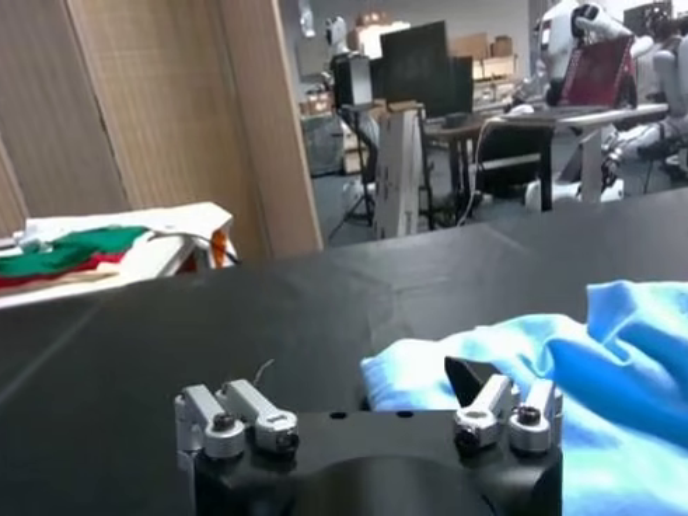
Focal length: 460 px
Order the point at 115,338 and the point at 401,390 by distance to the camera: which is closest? point at 401,390
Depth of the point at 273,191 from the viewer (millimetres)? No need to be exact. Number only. 1786
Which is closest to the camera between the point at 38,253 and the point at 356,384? point at 356,384
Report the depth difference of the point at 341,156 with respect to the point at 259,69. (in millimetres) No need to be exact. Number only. 4146
